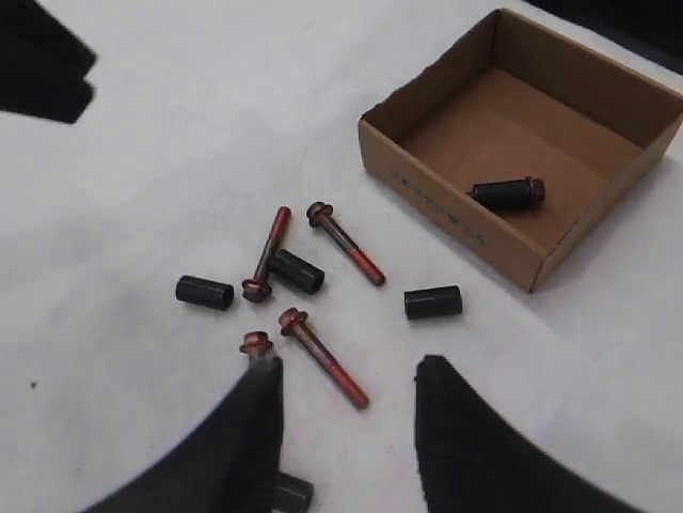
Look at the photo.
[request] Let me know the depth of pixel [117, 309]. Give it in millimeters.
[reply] 363 millimeters from the camera.
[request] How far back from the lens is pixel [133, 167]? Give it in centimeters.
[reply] Pixel [133, 167] sits about 42.7 centimeters away.
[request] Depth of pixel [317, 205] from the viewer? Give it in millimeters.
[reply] Close to 369 millimeters.
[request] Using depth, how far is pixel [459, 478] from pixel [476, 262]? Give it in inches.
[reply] Estimated: 11.4 inches.
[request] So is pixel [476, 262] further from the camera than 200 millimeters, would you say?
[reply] Yes
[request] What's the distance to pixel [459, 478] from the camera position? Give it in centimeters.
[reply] The depth is 7.0 centimeters.
